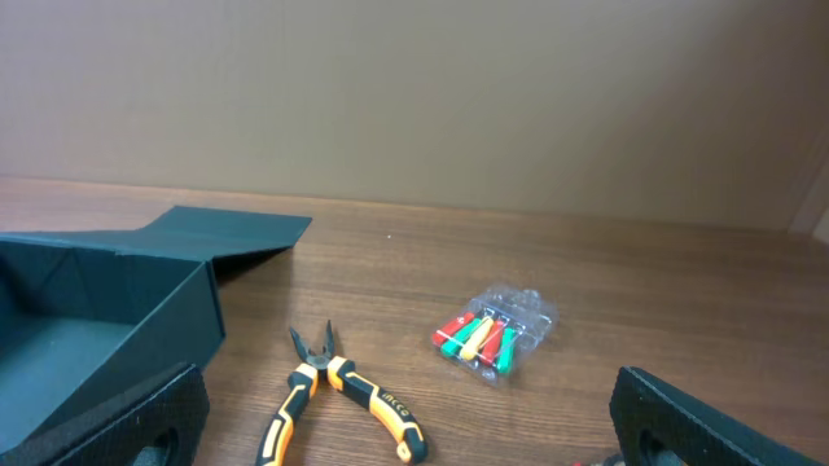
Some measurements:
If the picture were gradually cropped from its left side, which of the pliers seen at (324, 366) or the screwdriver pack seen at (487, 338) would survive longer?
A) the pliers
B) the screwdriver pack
B

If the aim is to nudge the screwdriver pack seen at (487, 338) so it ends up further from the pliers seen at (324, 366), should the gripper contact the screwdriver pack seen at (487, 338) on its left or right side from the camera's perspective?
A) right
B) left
B

